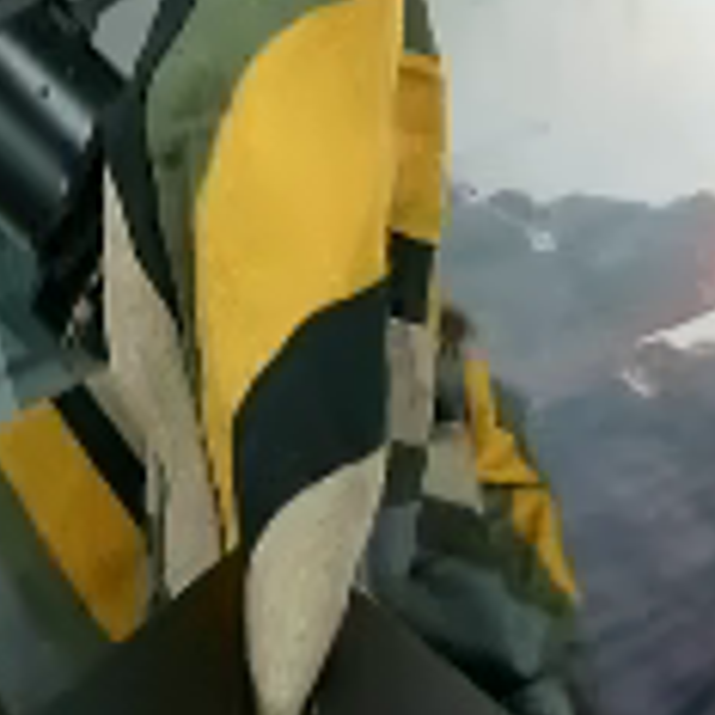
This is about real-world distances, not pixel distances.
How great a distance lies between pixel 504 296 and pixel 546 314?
0.019 metres

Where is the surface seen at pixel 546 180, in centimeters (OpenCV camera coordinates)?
(7.5, -7.1, 57.2)

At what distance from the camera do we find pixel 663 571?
0.454 m

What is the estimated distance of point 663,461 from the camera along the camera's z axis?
47.9 centimetres

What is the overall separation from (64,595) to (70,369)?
112 mm

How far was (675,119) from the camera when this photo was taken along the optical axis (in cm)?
57.8

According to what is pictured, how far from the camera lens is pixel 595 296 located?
0.531 meters

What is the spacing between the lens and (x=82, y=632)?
0.463 meters

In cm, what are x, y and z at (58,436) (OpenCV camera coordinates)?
(-11.0, 2.9, 50.7)

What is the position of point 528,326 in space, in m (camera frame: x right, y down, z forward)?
(0.063, -0.011, 0.529)

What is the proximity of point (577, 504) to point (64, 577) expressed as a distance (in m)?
0.177

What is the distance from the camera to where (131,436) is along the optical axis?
495 mm

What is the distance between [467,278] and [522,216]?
0.036 meters

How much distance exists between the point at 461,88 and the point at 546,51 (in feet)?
0.131

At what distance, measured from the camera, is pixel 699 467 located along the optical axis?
475mm

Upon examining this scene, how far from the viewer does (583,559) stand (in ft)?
1.517

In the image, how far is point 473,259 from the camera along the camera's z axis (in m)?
0.555

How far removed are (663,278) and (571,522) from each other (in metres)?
0.110
